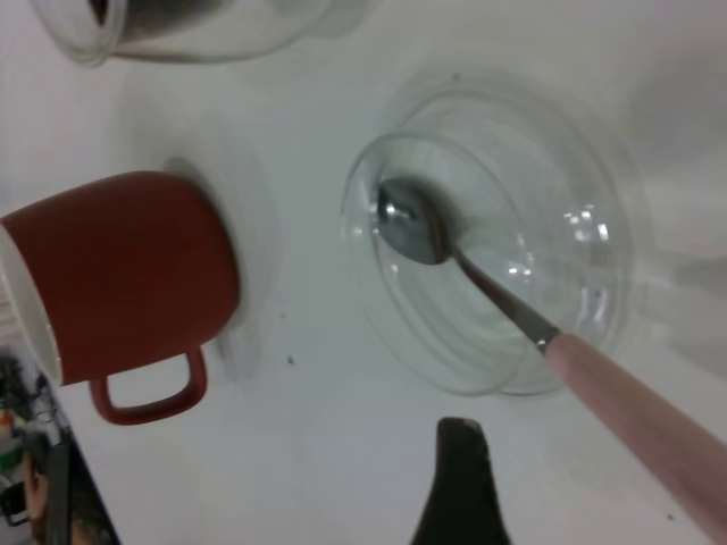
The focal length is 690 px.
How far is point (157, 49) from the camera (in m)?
0.324
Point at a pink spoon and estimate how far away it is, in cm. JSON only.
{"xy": [500, 295], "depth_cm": 19.1}
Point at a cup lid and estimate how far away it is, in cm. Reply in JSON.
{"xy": [568, 227], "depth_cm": 17.3}
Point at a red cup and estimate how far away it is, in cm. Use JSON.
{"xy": [126, 274], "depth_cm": 29.7}
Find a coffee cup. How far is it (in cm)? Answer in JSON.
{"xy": [183, 27], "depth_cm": 18.3}
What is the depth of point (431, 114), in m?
0.198
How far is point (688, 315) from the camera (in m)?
0.156
